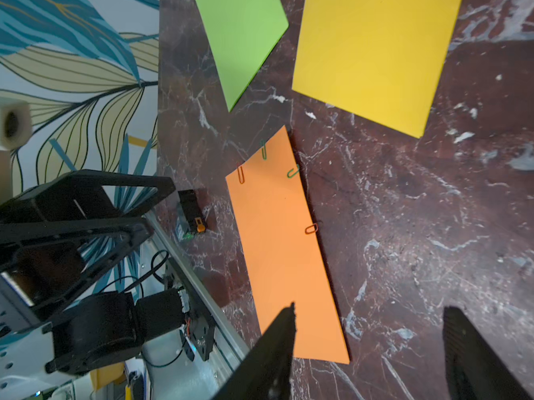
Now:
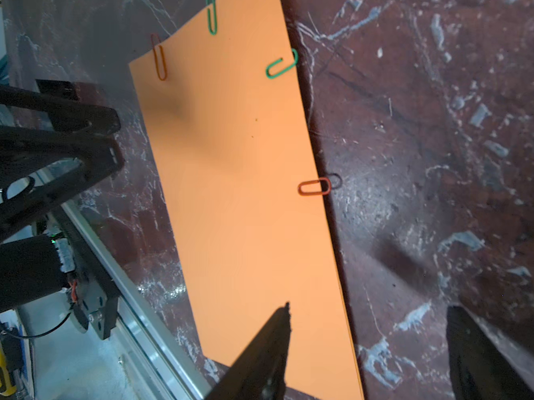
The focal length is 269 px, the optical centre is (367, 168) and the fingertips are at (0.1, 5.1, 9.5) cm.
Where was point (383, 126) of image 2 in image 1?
[335, 194]
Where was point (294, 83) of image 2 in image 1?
[298, 178]
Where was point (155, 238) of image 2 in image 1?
[238, 278]
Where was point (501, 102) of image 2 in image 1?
[372, 179]
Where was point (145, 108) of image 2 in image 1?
[233, 199]
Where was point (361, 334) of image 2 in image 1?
[342, 309]
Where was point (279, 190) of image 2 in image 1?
[295, 233]
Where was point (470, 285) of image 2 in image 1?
[379, 267]
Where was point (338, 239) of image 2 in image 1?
[325, 255]
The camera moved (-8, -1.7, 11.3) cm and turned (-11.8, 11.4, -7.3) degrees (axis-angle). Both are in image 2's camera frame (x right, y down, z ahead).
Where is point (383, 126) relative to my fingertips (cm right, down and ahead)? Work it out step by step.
Same point in image 1: (335, 194)
Lens distortion: small
Without the rotation = (335, 194) rotated by (11.8, -11.4, 7.3) degrees = (279, 130)
Disparity in x = 279 - 383 = -104 px
Pixels from centre = 279 - 367 = -88 px
Depth = (focal length × move right - pixels from centre × move ahead) / disparity = (269 × (-8) - (-88) × 11.3) / (-104) = (-2152 - (-994.4)) / (-104) = -1157.6 / (-104) = 11.1 cm
Right of the camera ≈ 0.7 cm
Down from the camera ≈ -1.6 cm
From the fingertips = (right, down, depth) - fingertips = (0.7, -1.6, 11.1) - (0.1, 5.1, 9.5) = (0.6, -6.7, 1.6) cm
Between the fingers? no
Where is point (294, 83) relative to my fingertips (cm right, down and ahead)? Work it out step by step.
Same point in image 1: (298, 178)
Lens distortion: small
Without the rotation = (298, 178) rotated by (11.8, -11.4, 7.3) degrees = (238, 107)
Disparity in x = 238 - 294 = -56 px
Pixels from centre = 238 - 367 = -129 px
Depth = (focal length × move right - pixels from centre × move ahead) / disparity = (269 × (-8) - (-129) × 11.3) / (-56) = (-2152 - (-1457.7)) / (-56) = -694.3 / (-56) = 12.4 cm
Right of the camera ≈ -3.3 cm
Down from the camera ≈ -3.6 cm
From the fingertips = (right, down, depth) - fingertips = (-3.3, -3.6, 12.4) - (0.1, 5.1, 9.5) = (-3.4, -8.7, 2.9) cm
Between the fingers? no
